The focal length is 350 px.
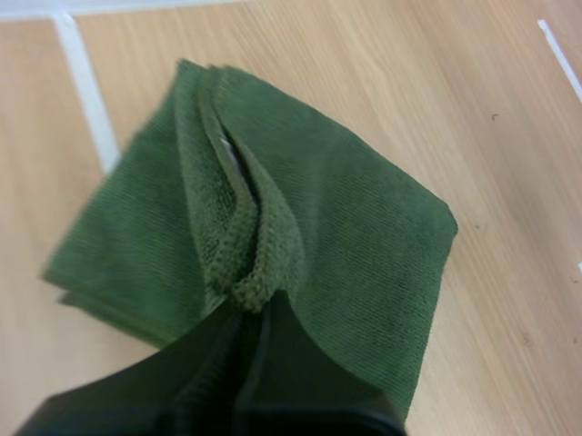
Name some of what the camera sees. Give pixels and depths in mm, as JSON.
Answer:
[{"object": "towel", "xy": [346, 209], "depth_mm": 230}]

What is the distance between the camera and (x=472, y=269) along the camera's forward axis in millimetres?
266

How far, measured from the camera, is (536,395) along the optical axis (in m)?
0.26

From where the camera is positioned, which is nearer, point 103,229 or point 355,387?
point 355,387

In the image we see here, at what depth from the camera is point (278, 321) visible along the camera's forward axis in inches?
3.72

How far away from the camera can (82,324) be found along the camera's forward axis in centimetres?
18.0

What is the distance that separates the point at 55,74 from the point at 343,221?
0.19 metres

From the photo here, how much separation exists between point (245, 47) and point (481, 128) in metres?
0.21

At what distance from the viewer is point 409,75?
295 millimetres

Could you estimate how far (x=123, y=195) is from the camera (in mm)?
192

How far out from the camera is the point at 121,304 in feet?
0.59

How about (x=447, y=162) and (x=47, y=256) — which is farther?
(x=447, y=162)

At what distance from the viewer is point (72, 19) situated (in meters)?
0.21

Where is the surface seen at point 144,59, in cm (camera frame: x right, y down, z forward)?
(-9.7, -10.0, 22.3)

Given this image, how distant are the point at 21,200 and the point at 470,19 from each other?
39.5cm

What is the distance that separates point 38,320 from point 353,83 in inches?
9.92

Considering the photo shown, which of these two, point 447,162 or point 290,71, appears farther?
point 447,162

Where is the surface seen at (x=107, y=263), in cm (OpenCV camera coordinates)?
(-9.8, 2.5, 18.2)
